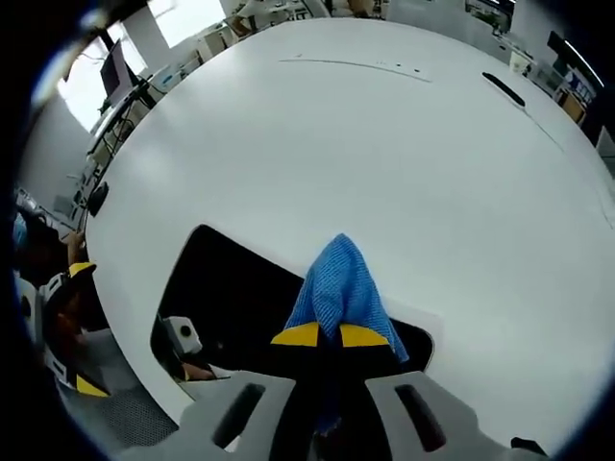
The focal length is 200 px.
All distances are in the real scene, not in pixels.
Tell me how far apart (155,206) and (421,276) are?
326mm

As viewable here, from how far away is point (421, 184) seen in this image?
16.8cm

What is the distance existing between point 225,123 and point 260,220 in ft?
0.630

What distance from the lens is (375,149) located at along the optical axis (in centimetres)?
18.9

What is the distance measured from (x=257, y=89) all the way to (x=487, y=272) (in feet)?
1.347

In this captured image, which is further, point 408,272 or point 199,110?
point 199,110

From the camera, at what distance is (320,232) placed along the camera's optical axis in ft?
0.540

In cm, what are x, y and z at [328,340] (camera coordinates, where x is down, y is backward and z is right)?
(5.5, -9.2, 0.6)

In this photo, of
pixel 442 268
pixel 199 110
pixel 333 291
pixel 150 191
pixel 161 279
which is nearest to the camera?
pixel 333 291

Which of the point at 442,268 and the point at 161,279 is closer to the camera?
the point at 442,268

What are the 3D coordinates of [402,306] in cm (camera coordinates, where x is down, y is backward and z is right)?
(5.5, -13.3, 6.3)

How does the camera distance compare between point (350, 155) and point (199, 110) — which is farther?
point (199, 110)

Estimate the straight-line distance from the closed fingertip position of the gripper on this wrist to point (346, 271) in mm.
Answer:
36

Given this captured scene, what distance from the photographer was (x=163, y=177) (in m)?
0.235

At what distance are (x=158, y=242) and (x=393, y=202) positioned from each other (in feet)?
0.873

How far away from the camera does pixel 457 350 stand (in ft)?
0.368

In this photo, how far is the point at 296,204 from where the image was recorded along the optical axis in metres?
0.178

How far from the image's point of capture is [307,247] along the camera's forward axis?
16.1 centimetres

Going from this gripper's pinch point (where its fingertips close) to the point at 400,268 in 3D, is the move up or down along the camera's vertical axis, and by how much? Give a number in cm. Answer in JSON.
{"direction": "up", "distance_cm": 2.8}

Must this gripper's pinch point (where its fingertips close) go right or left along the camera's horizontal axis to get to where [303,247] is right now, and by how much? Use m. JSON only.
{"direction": "left", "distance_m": 0.022}

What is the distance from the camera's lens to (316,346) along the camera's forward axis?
0.077 metres

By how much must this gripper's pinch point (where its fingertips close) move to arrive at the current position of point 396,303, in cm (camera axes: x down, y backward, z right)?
(-0.3, -0.7, 4.7)

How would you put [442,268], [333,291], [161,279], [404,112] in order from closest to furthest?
[333,291] → [442,268] → [161,279] → [404,112]

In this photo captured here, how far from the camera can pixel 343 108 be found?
0.222m

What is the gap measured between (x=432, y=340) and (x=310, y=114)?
0.271m

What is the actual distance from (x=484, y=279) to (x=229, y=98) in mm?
449

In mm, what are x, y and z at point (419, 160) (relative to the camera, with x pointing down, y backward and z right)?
(-73, -178, 104)
